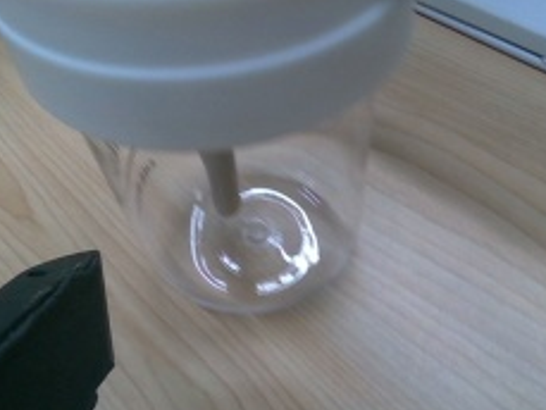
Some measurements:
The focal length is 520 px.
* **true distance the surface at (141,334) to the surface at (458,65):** 17.6cm.
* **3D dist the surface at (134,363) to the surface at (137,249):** 4.2cm.
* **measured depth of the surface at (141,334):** 16.4cm.
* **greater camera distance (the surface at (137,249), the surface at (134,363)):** The surface at (137,249).
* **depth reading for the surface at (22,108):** 23.4cm.
